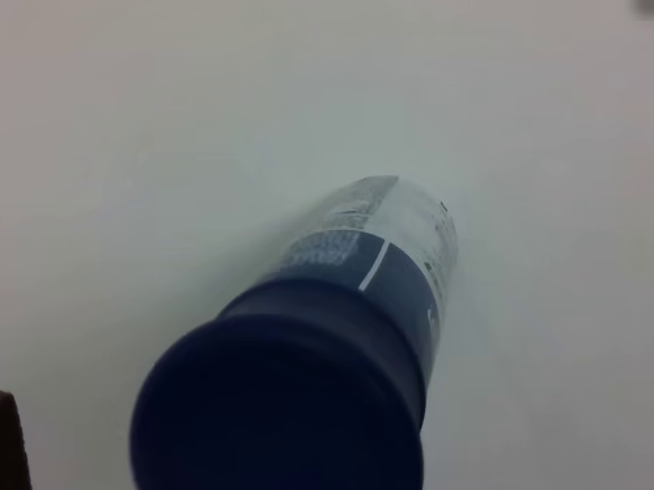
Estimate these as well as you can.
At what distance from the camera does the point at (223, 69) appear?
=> approx. 29.3 centimeters
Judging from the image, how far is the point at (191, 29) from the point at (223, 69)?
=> approx. 1.8 centimeters
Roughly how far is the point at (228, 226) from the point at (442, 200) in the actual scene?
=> approx. 8.1 centimeters
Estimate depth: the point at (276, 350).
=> approx. 12.5 centimeters
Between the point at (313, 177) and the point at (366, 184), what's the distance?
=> approx. 3.2 centimeters
